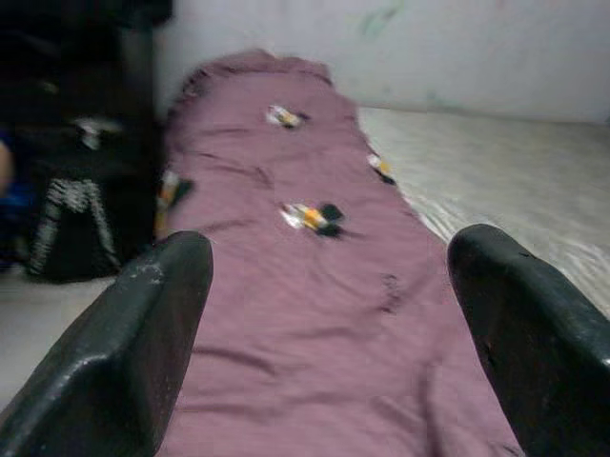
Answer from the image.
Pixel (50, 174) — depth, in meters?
0.906 meters

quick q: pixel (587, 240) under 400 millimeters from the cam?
No

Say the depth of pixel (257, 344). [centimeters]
46.9 centimeters

